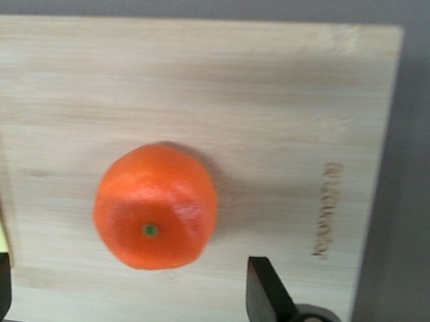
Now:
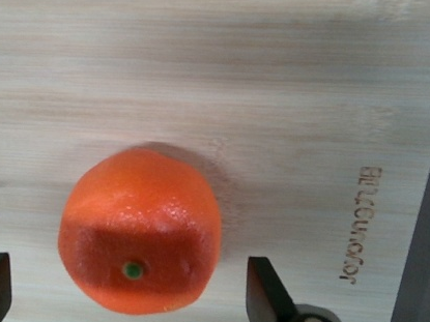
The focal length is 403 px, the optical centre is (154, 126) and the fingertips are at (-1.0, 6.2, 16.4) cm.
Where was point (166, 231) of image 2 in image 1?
[176, 202]
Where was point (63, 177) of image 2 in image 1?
[94, 169]
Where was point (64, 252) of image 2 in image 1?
[98, 218]
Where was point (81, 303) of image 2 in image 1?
[102, 275]
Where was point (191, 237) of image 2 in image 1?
[194, 208]
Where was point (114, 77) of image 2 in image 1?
[137, 90]
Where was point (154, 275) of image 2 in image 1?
[166, 235]
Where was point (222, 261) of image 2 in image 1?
[219, 239]
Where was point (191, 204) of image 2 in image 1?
[194, 185]
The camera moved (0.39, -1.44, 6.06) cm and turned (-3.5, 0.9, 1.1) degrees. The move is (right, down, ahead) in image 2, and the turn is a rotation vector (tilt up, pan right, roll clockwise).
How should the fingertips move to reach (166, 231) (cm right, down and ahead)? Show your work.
Match in image 1: (176, 202)
Lens distortion: small
Without the rotation = (176, 202) rotated by (3.5, -0.9, -1.1) degrees = (171, 176)
Disparity in y = 176 - 231 = -55 px
Pixels from centre = 176 - 126 = 50 px
Depth = (focal length * move down - pixels from centre * move ahead) / disparity = (403 * (-1.44) - 50 * 6.06) / (-55) = (-580.32 - 303) / (-55) = -883.32 / (-55) = 16.1 cm
Right of the camera = (x - centre x) * depth / focal length = (166 - 154) * 16.1 / 403 = 0.5 cm
Down from the camera = (y - centre y) * depth / focal length = (231 - 126) * 16.1 / 403 = 4.2 cm
Offset = (right, down, depth) - fingertips = (0.5, 4.2, 16.1) - (-1.0, 6.2, 16.4) = (1.5, -2.0, -0.3) cm
If I closed now, would that point be between the fingertips? no
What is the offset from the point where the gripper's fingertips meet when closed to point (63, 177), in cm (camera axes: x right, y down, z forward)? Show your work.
Match in image 1: (94, 169)
Lens distortion: small
Without the rotation = (94, 169) rotated by (3.5, -0.9, -1.1) degrees = (88, 146)
Disparity in y = 146 - 177 = -31 px
Pixels from centre = 146 - 126 = 20 px
Depth = (focal length * move down - pixels from centre * move ahead) / disparity = (403 * (-1.44) - 20 * 6.06) / (-31) = (-580.32 - 121.2) / (-31) = -701.52 / (-31) = 22.6 cm
Right of the camera = (x - centre x) * depth / focal length = (63 - 154) * 22.6 / 403 = -5.1 cm
Down from the camera = (y - centre y) * depth / focal length = (177 - 126) * 22.6 / 403 = 2.9 cm
Offset = (right, down, depth) - fingertips = (-5.1, 2.9, 22.6) - (-1.0, 6.2, 16.4) = (-4.1, -3.3, 6.2) cm
If I closed now, would that point be between the fingertips? no
